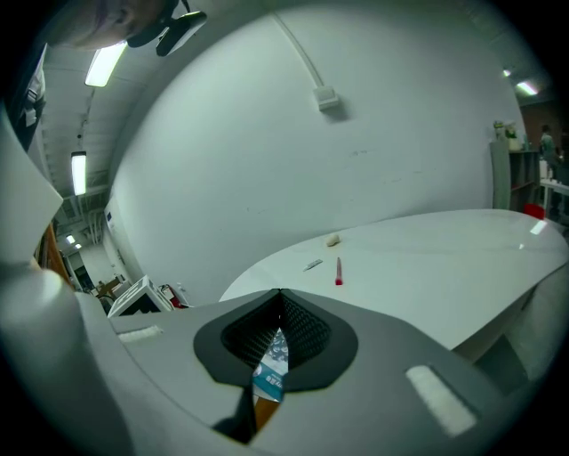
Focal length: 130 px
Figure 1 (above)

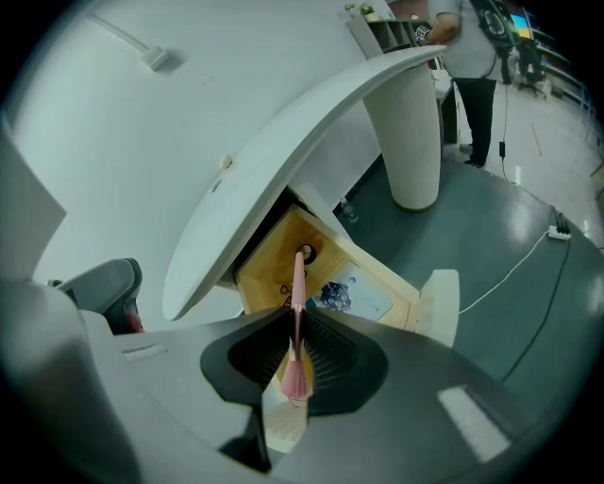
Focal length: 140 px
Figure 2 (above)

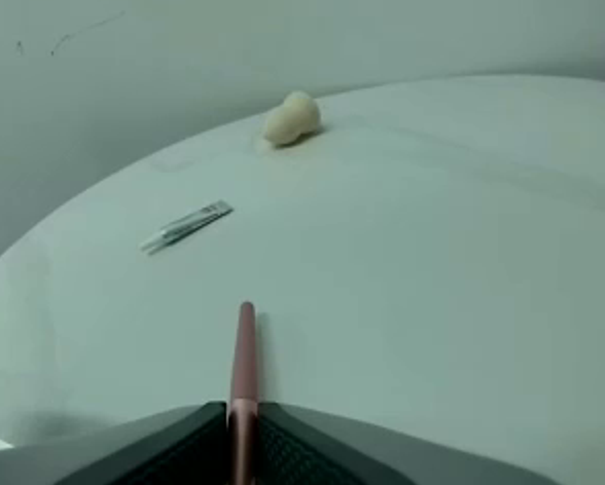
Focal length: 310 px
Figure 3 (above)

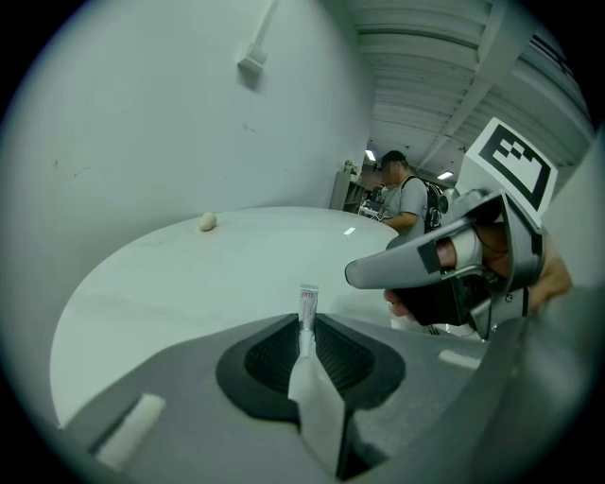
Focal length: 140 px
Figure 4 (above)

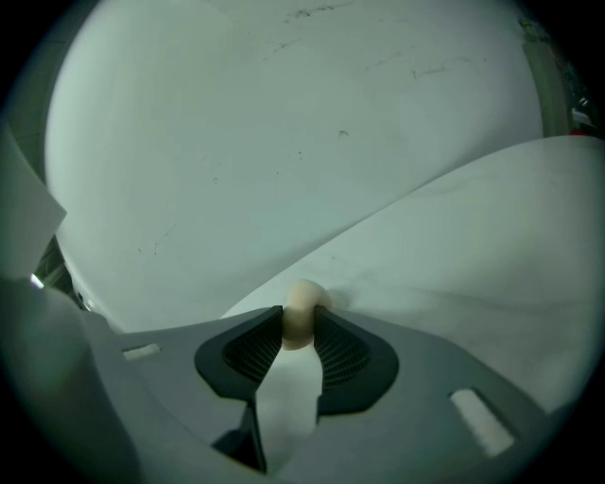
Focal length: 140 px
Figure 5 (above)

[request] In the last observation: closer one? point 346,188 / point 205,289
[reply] point 346,188
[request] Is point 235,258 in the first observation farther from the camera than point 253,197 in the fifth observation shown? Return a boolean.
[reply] true
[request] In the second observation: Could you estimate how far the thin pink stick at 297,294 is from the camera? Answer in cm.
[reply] 12 centimetres
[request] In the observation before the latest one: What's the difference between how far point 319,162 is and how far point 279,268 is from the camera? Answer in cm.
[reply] 64 centimetres
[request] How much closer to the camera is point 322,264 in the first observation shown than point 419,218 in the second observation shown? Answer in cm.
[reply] 25 centimetres
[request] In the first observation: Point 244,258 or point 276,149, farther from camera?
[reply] point 244,258
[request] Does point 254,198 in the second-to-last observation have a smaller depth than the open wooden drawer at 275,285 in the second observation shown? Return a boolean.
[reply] false
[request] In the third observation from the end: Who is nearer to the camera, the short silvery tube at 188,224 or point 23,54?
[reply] the short silvery tube at 188,224
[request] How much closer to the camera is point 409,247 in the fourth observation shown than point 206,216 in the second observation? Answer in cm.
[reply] 17 centimetres
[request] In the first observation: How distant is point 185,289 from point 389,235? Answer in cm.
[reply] 181 centimetres
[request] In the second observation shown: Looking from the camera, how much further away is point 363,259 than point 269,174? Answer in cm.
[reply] 3 centimetres
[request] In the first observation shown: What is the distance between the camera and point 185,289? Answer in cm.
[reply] 122 centimetres
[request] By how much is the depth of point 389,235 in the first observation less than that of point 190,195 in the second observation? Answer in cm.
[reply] 11 centimetres
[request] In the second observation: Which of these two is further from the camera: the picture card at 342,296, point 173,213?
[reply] point 173,213
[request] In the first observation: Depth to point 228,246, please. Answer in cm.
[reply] 82 centimetres
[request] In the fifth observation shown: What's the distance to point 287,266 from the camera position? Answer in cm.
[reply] 25 centimetres
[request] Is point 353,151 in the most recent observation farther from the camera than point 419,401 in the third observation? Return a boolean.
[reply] true
